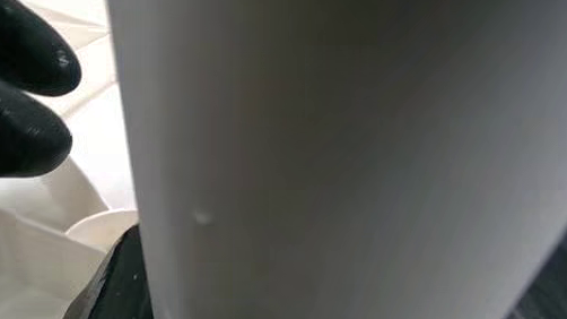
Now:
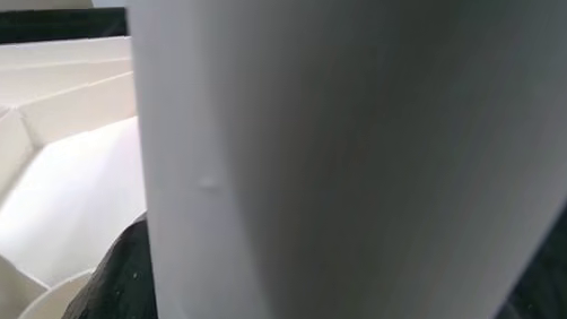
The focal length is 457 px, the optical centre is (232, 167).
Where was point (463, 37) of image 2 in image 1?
out of view
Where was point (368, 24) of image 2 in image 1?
out of view
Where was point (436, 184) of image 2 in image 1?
out of view
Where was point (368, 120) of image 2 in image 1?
out of view
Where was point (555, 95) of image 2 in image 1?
out of view
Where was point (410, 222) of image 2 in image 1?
out of view
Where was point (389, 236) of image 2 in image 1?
out of view
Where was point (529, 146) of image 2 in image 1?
out of view
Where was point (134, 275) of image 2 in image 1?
on the gripper
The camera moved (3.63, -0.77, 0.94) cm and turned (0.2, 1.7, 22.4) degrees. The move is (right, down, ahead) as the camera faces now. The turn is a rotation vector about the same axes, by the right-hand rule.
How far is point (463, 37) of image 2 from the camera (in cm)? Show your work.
Same point in image 1: out of view, so can't triangulate
Depth by eye ≈ 4.2 cm
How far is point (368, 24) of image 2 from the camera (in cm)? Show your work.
Same point in image 1: out of view, so can't triangulate
Depth by eye ≈ 4.2 cm
